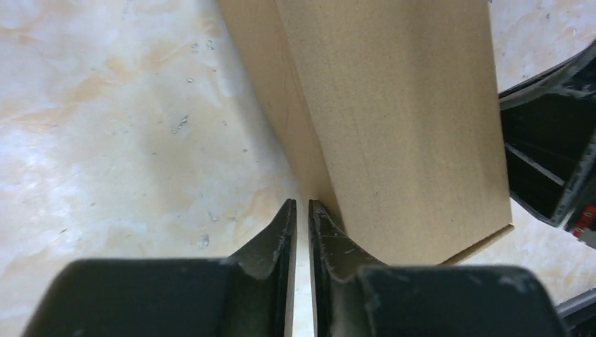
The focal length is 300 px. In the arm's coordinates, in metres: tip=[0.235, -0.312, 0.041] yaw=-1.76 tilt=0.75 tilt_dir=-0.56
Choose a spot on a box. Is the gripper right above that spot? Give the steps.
Box: pixel (371, 70)
Where the gripper would land: (288, 194)
Offset right in the picture: about 0.016 m
Offset up in the picture: about 0.061 m
Picture right, in the arm's axes = (cos(yaw), sin(yaw)) = (cos(-1.76), sin(-1.76)) = (-0.188, -0.982)
Picture up, in the arm's axes = (-sin(yaw), cos(yaw)) = (0.982, -0.188)
Move = offset right * picture right + offset up * picture up = 0.016 * (-0.188, -0.982) + 0.061 * (0.982, -0.188) = (0.057, -0.027) m
Goal = tip + move = (0.235, -0.312) + (0.057, -0.027) = (0.292, -0.339) m
Length of the move = sqrt(0.057^2 + (-0.027)^2) = 0.063 m
Lined up (within 0.02 m)? 0.063 >= 0.02, so no
